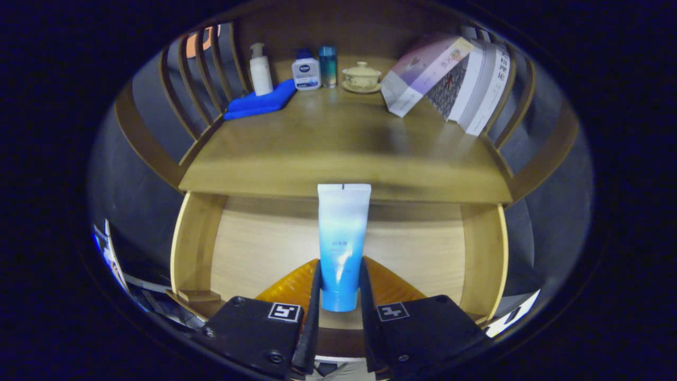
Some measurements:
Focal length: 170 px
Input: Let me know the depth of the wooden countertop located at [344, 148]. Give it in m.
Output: Around 0.208 metres.
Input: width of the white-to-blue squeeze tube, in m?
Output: Close to 0.032 metres.
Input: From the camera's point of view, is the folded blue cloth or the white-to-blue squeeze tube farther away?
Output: I'd go with the folded blue cloth.
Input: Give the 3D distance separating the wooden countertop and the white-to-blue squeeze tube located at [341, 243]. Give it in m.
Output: roughly 0.140 metres
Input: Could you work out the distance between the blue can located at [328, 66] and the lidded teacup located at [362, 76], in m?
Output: Approximately 0.094 metres.
